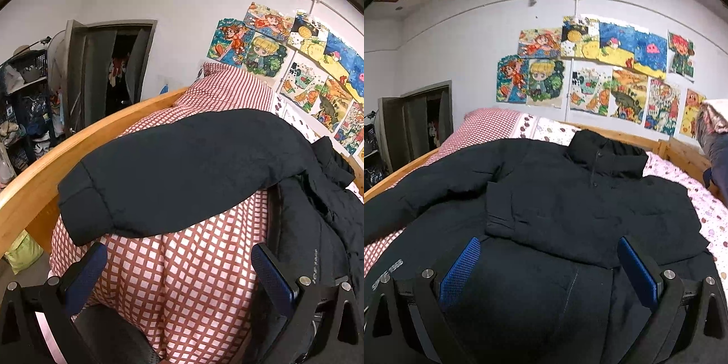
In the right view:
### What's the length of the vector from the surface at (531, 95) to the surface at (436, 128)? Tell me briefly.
I'd say 117.5cm.

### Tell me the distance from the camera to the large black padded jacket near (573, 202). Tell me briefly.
Depth: 32.3cm.

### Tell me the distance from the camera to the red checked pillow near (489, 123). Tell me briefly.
53.0cm or so.

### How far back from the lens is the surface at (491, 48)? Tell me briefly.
99.6cm.

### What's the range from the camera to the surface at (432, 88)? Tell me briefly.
Its depth is about 123.2cm.

